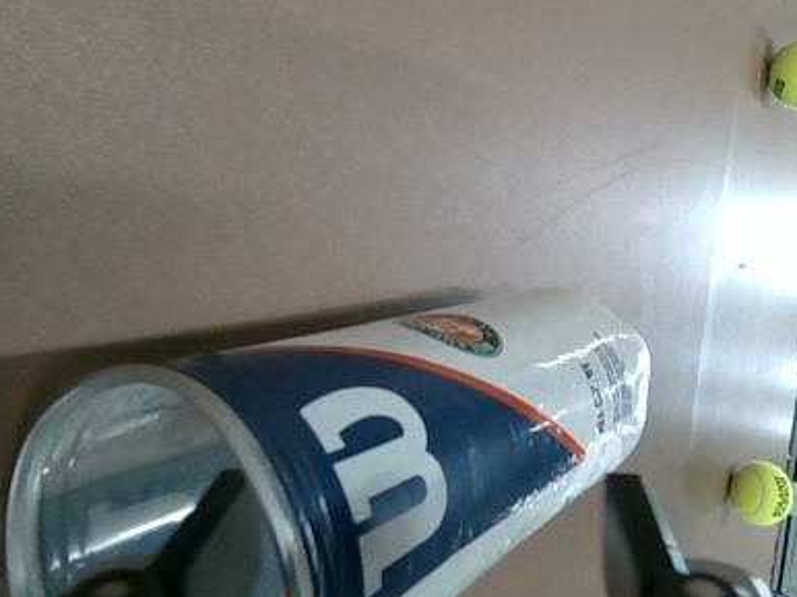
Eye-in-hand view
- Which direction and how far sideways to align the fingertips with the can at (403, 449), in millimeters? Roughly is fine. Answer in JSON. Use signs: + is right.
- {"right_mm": -6}
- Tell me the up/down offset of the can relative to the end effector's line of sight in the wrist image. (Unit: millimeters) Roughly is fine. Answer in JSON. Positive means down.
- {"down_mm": -17}
